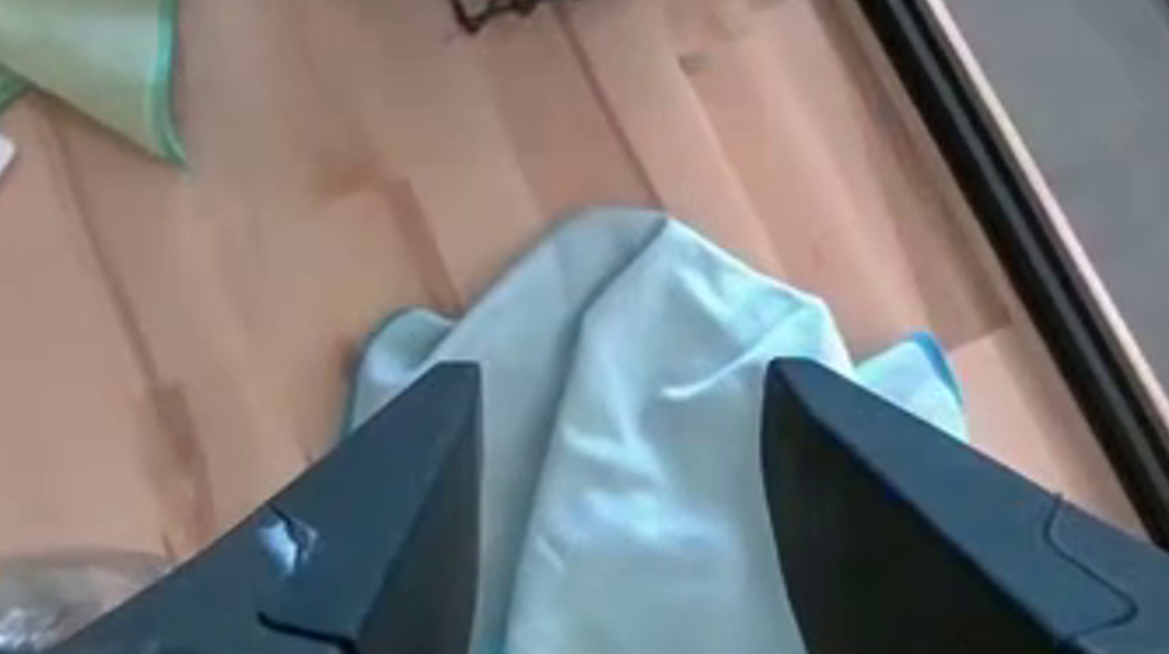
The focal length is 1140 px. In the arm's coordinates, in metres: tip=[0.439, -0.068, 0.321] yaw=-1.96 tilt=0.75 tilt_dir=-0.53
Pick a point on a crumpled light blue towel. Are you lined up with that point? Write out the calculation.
Crumpled light blue towel: at (638, 428)
Spot straight below the gripper: (459, 615)
Error right in the picture ≈ 0.064 m
Error up in the picture ≈ 0.066 m
Picture right, in the arm's axes = (cos(yaw), sin(yaw)) = (cos(-1.96), sin(-1.96)) = (-0.379, -0.925)
Picture up, in the arm's axes = (-sin(yaw), cos(yaw)) = (0.925, -0.379)
Move = error right × picture right + error up × picture up = 0.064 × (-0.379, -0.925) + 0.066 × (0.925, -0.379) = (0.037, -0.084) m
New position = tip + move = (0.439, -0.068) + (0.037, -0.084) = (0.476, -0.152) m
Distance to move = √(0.037² + (-0.084)²) = 0.092 m
Lined up (within 0.02 m)? 0.092 ≥ 0.02, so no
